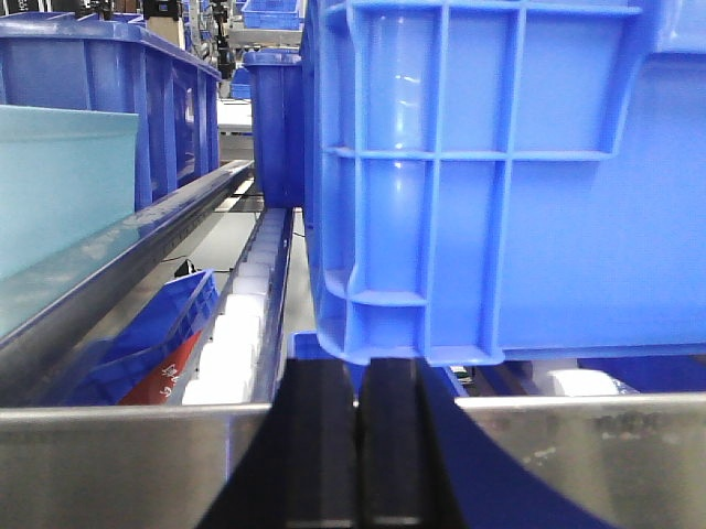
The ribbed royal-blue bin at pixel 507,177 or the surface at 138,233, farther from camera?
surface at 138,233
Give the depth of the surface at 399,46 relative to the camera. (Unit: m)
0.200
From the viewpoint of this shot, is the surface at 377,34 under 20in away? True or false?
True.
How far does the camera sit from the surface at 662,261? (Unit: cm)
24.3
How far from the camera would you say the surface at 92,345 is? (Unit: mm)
312
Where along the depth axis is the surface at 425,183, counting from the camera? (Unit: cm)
21.6
